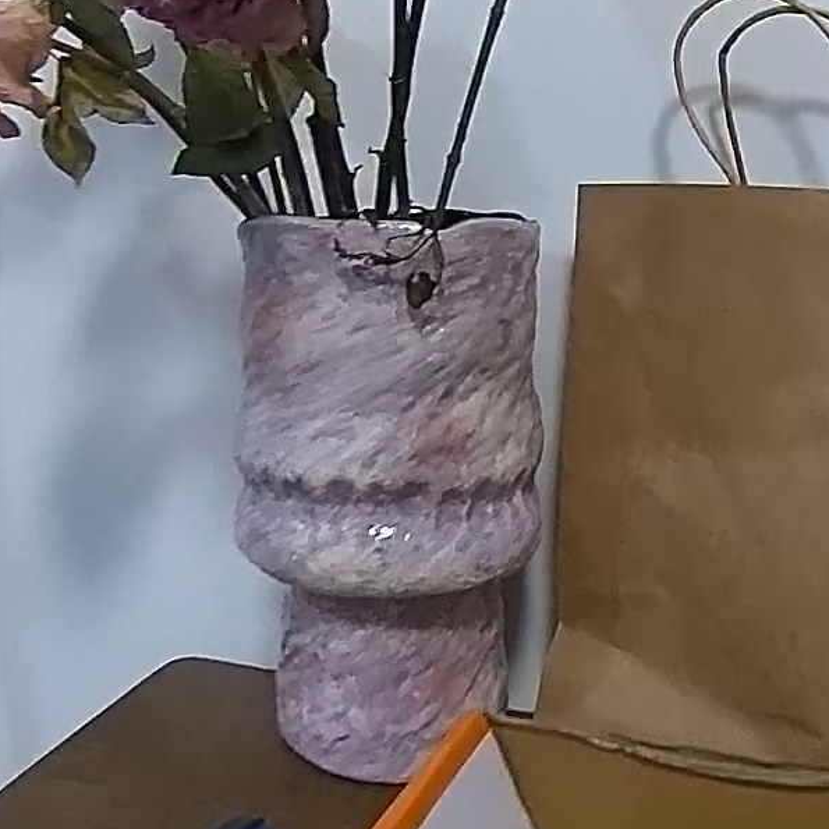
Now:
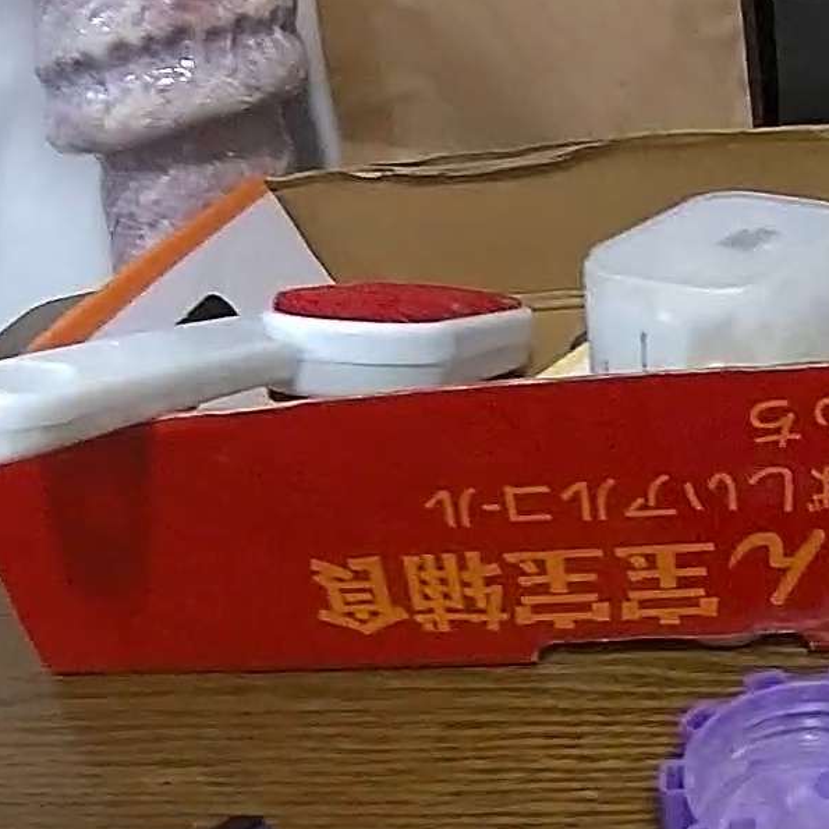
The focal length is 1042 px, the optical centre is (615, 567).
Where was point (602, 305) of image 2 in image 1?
out of view
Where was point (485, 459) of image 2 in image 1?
out of view
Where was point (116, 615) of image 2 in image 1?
out of view
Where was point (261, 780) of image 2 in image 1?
out of view
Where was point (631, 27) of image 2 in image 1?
out of view
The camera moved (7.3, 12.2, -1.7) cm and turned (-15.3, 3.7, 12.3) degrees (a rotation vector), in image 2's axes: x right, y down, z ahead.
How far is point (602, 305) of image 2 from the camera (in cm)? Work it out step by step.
In image 1: out of view, so can't triangulate
Depth ≈ 19.4 cm
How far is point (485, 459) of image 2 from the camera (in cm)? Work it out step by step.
In image 1: out of view, so can't triangulate
Depth ≈ 19.5 cm
